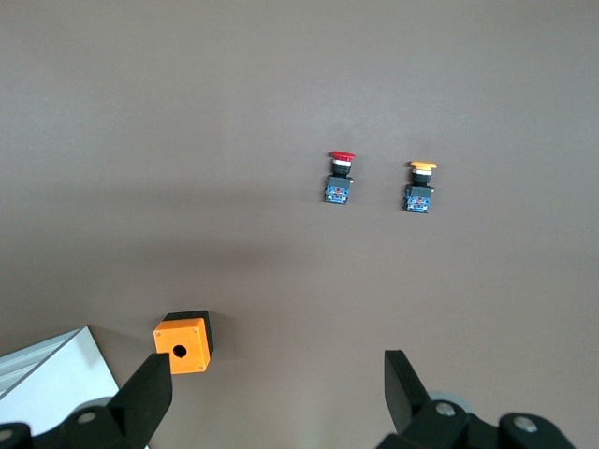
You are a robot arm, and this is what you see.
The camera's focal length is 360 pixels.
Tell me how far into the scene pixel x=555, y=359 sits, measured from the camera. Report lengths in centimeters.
around 64.1 cm
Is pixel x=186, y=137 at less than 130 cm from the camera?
yes
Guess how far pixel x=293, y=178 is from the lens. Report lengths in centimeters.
around 57.5 cm
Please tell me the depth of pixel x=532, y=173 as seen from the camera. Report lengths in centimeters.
around 57.6 cm
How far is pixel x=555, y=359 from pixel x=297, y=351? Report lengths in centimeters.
around 46.2 cm
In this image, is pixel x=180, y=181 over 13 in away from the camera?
yes
